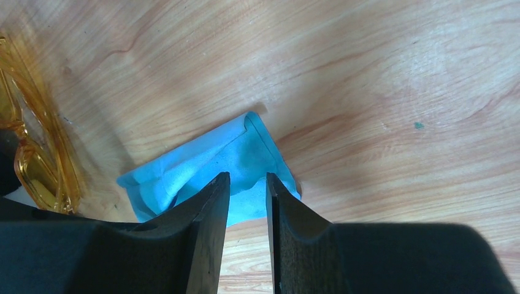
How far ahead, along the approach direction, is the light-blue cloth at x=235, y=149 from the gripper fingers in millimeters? 15
